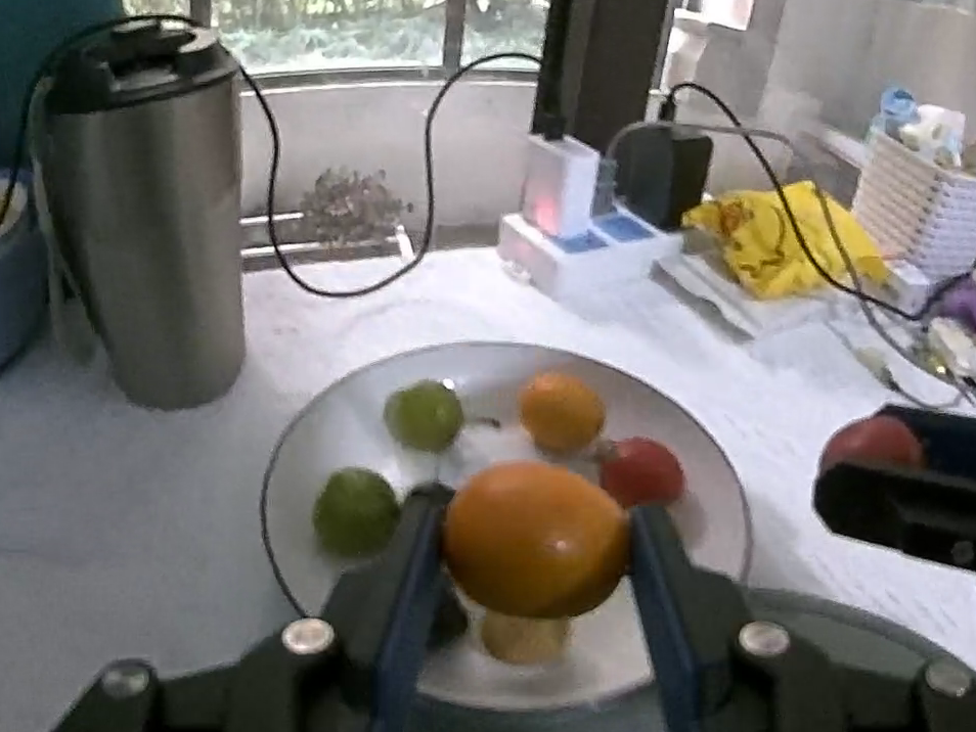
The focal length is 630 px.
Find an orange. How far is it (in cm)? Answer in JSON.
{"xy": [536, 539], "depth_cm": 10.7}
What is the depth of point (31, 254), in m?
0.233
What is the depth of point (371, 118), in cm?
48.5
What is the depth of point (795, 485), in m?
0.278
